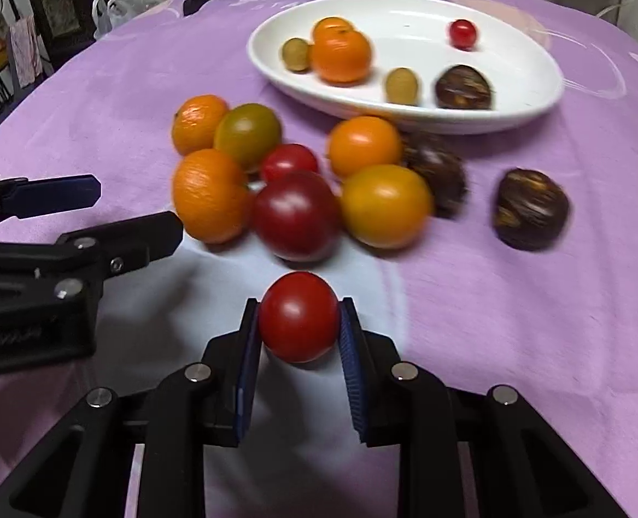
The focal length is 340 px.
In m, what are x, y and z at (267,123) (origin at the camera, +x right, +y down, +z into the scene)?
(-0.027, -0.071, 0.165)

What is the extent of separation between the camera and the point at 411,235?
5.29 inches

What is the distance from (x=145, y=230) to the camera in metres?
0.110

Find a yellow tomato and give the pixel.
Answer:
(386,205)

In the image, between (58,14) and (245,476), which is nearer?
(245,476)

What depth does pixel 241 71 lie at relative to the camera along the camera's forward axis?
0.256 m

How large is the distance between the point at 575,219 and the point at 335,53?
184 millimetres

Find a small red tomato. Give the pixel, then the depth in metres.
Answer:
(299, 324), 0.107 metres

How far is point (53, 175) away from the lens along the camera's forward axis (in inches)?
8.23

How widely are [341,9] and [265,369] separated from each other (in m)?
0.340

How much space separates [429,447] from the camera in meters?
0.056

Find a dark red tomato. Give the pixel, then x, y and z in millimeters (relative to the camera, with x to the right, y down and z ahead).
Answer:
[296, 216], at (-9, -17, 131)

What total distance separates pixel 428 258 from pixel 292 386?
3.22 inches

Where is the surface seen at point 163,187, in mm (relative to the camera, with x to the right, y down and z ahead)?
(-95, -43, 188)

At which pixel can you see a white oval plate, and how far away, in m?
(498, 115), 0.147 m

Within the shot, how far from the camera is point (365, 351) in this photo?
0.089 meters

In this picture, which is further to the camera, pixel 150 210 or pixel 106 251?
pixel 150 210

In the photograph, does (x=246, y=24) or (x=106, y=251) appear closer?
(x=106, y=251)

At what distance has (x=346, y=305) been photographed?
11.4 centimetres

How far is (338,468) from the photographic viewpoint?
0.106m

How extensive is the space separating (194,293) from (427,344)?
105mm
